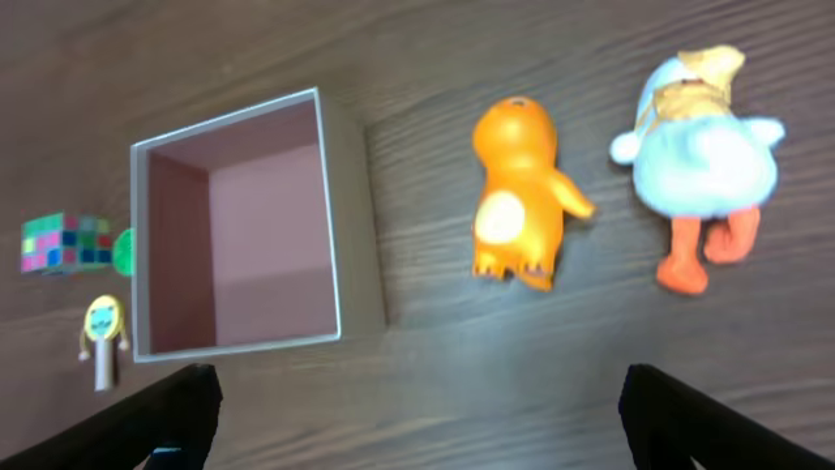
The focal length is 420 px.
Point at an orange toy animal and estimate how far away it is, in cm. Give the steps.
Location: (529, 193)
Opposite edges: (482, 194), (581, 193)
Span in pixels = √((581 - 482)² + (194 - 193)²) = 99 px
True span ≈ 7.1 cm
Distance from the camera = focal length · true span / span in pixels = 420 · 7.1 / 99 = 30.1 cm
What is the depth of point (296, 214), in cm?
42.4
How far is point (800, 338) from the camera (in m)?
0.290
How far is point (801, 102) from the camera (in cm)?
30.8
